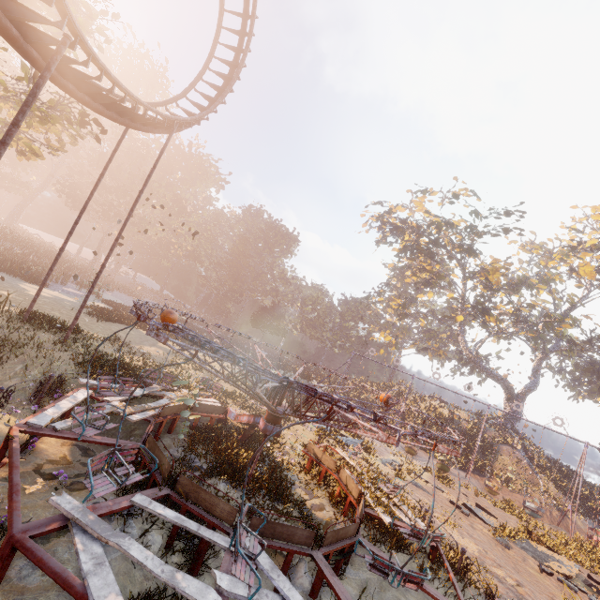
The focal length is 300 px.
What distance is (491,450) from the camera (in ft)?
94.1

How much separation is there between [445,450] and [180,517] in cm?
568

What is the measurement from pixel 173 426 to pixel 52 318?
32.4 feet

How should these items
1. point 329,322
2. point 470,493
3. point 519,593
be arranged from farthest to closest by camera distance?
point 329,322 → point 470,493 → point 519,593

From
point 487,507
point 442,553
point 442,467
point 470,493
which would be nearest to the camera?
point 442,553

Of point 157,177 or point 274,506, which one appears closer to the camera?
point 274,506

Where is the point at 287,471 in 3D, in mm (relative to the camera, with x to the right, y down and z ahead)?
(-477, 6447, 11305)

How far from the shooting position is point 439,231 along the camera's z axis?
3117 centimetres

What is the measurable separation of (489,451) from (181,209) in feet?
207

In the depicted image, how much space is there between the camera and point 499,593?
8.55 meters

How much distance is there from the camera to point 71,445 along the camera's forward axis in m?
8.63

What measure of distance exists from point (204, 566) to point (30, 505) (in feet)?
12.2

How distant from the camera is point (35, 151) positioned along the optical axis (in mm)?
19156

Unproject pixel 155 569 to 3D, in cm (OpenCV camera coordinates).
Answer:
(-213, 397, 442)

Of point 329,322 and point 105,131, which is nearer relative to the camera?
point 105,131

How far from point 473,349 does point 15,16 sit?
41375 millimetres

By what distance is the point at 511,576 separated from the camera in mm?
10375

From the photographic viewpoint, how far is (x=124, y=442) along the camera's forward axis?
297 inches

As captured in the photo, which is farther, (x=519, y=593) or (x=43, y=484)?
(x=519, y=593)

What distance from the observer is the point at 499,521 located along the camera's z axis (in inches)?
613

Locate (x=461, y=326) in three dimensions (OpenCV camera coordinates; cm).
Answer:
(1983, 328, 3678)

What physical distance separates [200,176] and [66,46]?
213ft

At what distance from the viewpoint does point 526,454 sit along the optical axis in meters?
29.6
